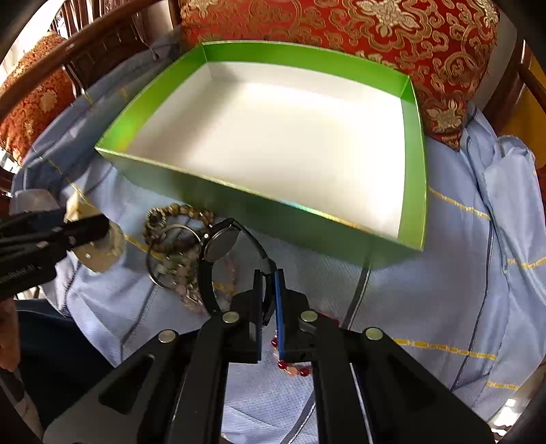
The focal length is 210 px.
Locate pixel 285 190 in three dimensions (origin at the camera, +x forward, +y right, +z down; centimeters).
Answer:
(18.9, 1.4, -2.9)

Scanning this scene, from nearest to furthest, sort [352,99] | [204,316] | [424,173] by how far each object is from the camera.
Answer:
[424,173] < [204,316] < [352,99]

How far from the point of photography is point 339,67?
18.5cm

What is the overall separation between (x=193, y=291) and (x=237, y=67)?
0.282 metres

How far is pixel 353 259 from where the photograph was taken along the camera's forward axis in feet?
0.489

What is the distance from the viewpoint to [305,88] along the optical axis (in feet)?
0.762

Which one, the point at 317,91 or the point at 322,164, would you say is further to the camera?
the point at 317,91

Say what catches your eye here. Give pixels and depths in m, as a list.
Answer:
- green box (273, 205): 0.114 m
- black watch (221, 244): 0.137 m

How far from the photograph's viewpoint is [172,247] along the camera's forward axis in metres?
0.175

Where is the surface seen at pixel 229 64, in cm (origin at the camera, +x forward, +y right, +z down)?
(23.1, -5.7, -22.2)

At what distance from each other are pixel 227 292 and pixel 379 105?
268 mm

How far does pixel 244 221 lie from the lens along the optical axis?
0.165 m

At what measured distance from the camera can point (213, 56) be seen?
0.221 meters

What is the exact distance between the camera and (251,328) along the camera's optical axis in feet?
0.251

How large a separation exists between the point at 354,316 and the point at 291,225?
0.301 feet

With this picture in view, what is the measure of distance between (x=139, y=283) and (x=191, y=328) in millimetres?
67

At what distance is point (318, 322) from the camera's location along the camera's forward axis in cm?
7.5

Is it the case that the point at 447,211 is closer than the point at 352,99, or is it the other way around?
the point at 447,211
